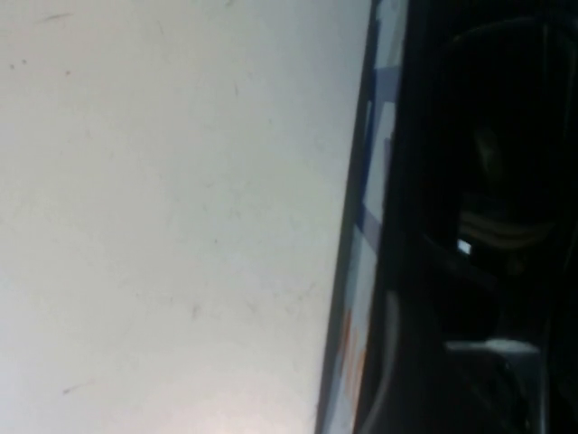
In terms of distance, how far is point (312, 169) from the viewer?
0.155m

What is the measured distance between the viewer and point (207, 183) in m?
0.155

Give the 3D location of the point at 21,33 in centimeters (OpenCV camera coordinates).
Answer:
(-7.0, -5.1, 14.5)

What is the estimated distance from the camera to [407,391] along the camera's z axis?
71 millimetres

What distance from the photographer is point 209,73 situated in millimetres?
149

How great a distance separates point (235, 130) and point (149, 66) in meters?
0.028

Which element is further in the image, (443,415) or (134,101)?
(134,101)

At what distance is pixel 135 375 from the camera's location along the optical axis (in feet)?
0.550

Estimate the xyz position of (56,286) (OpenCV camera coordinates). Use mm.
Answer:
(-67, 17, 160)

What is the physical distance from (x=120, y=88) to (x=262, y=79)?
38 mm

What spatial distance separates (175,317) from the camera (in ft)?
0.538

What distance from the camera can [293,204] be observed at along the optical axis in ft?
0.517

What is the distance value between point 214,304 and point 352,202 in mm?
51

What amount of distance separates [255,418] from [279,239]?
5.8 centimetres

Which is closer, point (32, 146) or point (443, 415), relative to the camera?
point (443, 415)

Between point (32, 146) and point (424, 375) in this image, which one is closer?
point (424, 375)

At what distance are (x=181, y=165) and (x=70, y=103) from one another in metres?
0.033

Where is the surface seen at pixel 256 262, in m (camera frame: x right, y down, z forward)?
(-0.009, 0.010, 0.161)

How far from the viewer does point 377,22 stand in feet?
0.484

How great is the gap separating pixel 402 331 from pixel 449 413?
0.027 meters

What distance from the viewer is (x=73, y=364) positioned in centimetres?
16.6
